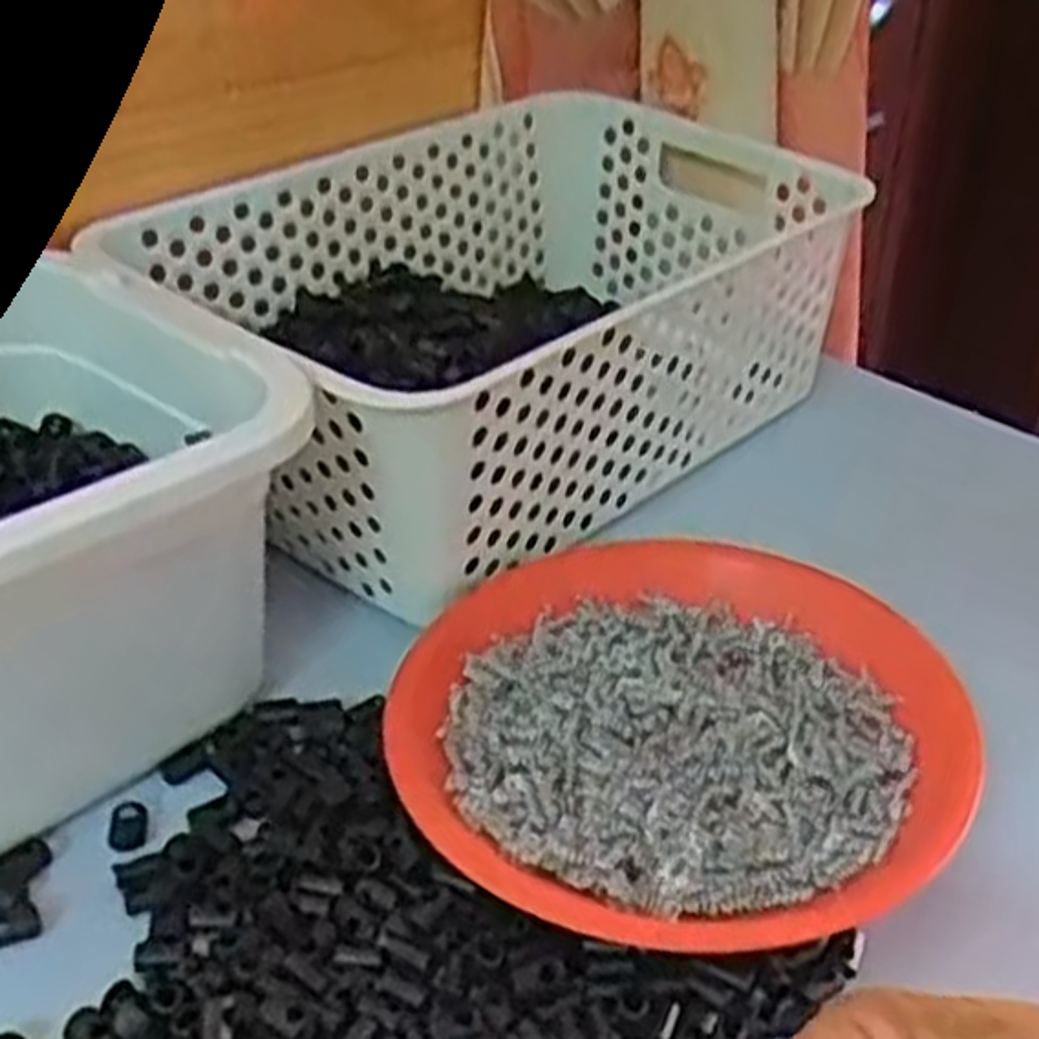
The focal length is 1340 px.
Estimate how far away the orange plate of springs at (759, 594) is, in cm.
46.9
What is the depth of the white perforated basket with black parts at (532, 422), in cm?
61.6
